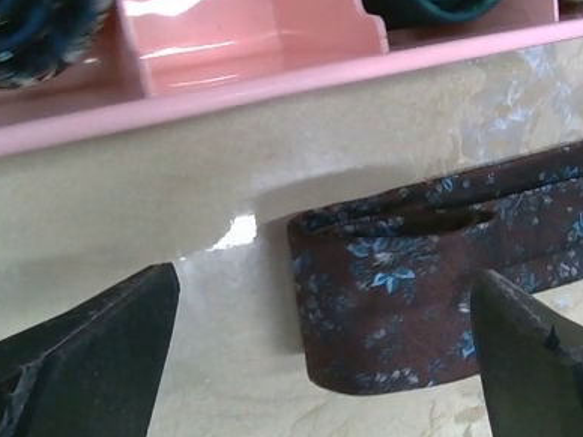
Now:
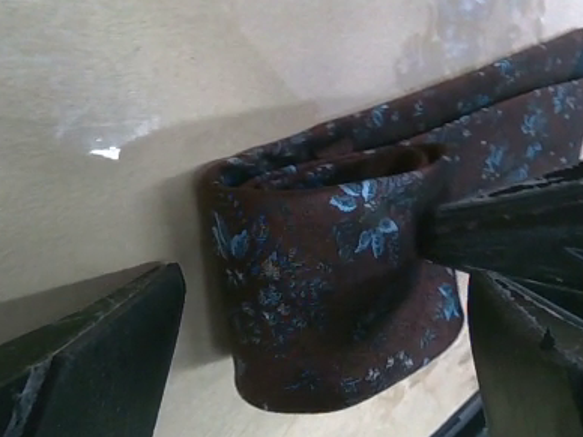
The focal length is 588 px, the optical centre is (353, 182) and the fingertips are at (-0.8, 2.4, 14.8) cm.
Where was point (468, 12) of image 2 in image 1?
[502, 131]
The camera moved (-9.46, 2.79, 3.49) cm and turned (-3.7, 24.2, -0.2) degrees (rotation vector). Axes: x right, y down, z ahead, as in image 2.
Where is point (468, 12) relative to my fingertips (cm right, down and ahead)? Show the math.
Same point in image 1: (502, 131)
Lens distortion: small
Corrected for the turn = (502, 131) rotated by (3.7, -24.2, 0.2) degrees = (250, 93)
Disparity in x = 250 − 468 = -218 px
Pixels from centre = 250 − 353 = -103 px
Depth = (focal length × move right − pixels from centre × move ahead) ÷ disparity = (588 × (-9.46) − (-103) × 3.49) ÷ (-218) = (-5562.48 − (-359.47)) ÷ (-218) = -5203.01 ÷ (-218) = 23.9 cm
Right of the camera = (x − centre x) × depth ÷ focal length = (468 − 353) × 23.9 ÷ 588 = 4.7 cm
Down from the camera = (y − centre y) × depth ÷ focal length = (12 − 182) × 23.9 ÷ 588 = -6.9 cm
From the fingertips = (right, down, depth) − fingertips = (4.7, -6.9, 23.9) − (-0.8, 2.4, 14.8) = (5.5, -9.3, 9.1) cm
Would the fingertips close on that exact spot? no
